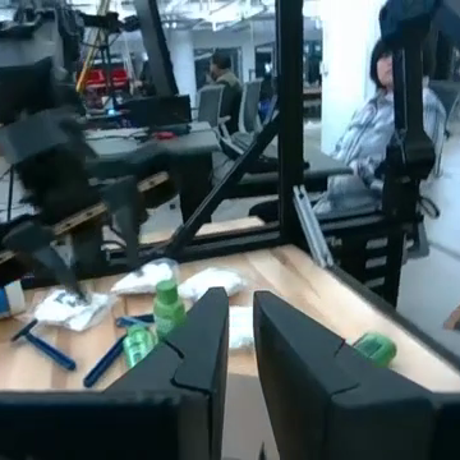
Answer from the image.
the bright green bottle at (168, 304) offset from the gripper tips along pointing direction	28 cm
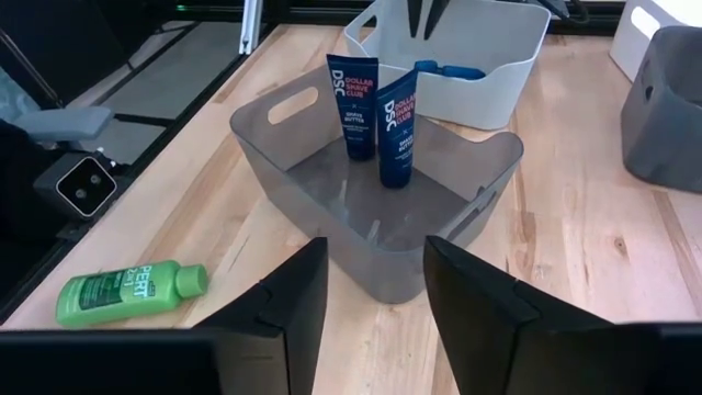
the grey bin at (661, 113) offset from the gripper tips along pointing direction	18 cm
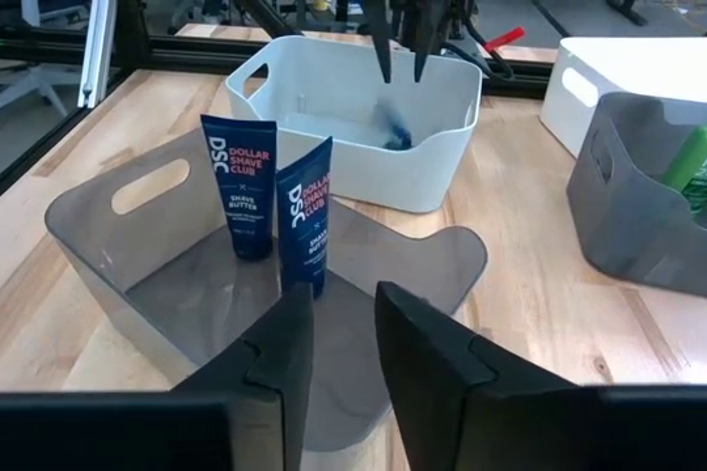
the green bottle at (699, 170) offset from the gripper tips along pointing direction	20 cm
